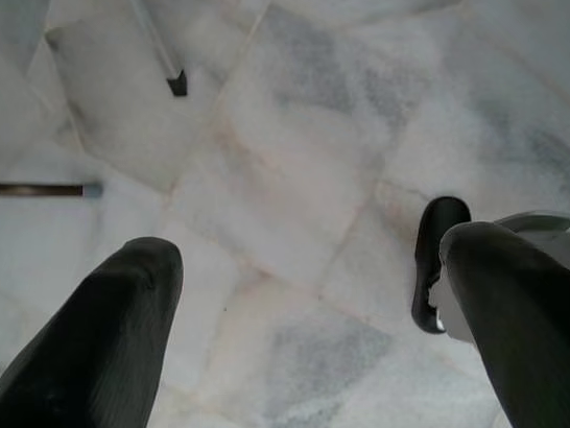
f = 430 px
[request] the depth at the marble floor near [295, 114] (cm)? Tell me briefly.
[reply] 61.3 centimetres from the camera.
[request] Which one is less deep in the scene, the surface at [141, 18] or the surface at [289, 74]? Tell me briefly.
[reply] The surface at [141, 18], it seems.
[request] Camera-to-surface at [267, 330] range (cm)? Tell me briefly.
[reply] Looks like 63.6 centimetres.
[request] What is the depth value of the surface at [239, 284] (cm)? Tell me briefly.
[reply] The depth is 64.0 centimetres.
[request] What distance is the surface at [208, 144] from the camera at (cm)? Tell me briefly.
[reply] About 63.7 centimetres from the camera.
